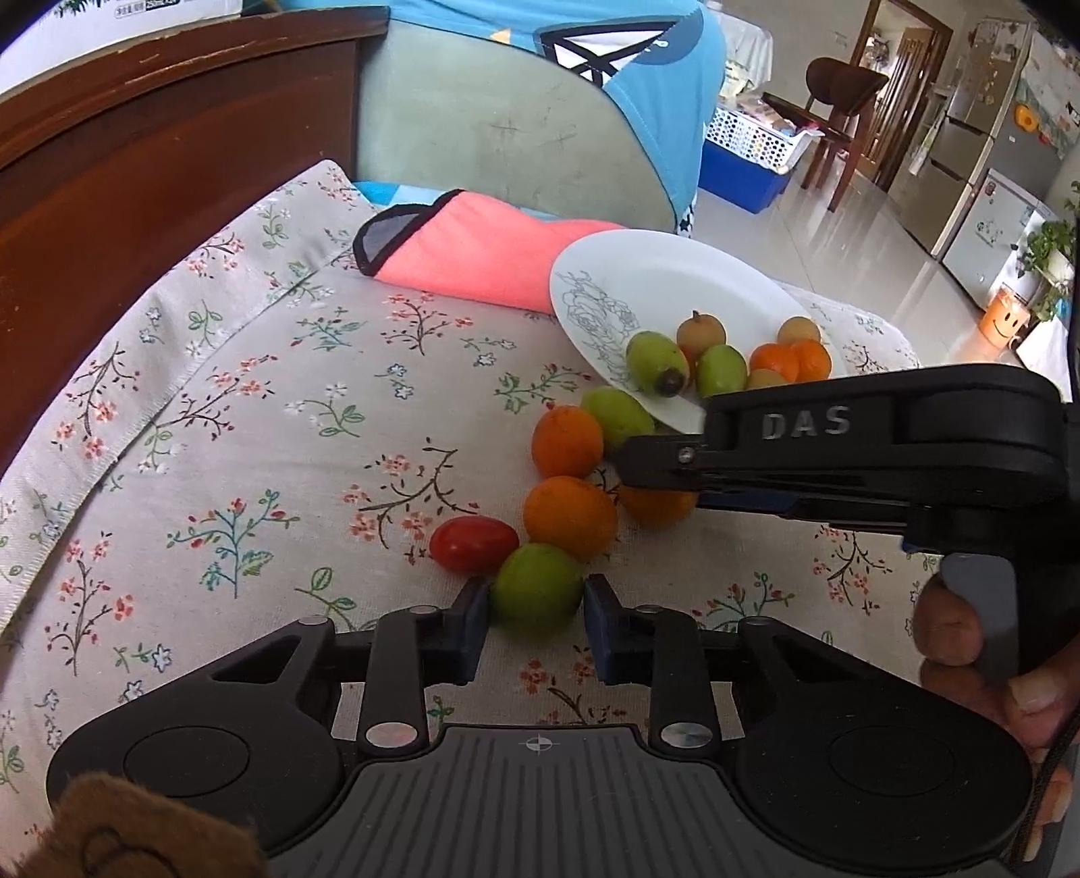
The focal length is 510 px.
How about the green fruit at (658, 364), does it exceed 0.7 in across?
Yes

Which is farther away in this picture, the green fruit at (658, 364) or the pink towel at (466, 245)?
The pink towel

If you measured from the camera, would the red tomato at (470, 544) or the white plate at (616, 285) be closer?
The red tomato

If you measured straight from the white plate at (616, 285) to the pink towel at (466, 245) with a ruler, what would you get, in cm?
~9.6 cm

